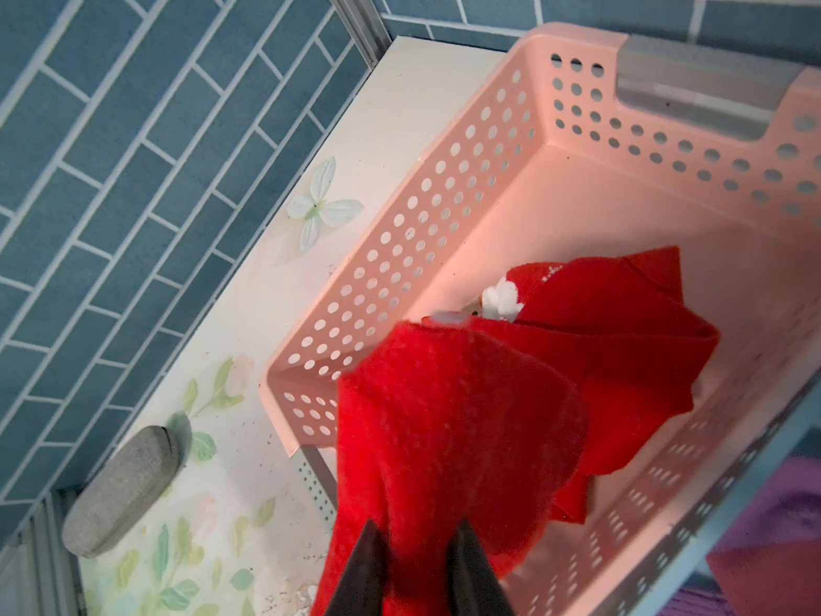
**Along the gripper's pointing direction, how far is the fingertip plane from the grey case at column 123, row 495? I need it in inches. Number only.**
7

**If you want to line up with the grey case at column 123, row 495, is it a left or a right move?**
left

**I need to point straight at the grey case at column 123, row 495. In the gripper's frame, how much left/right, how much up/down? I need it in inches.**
12 to the left, then 9 down

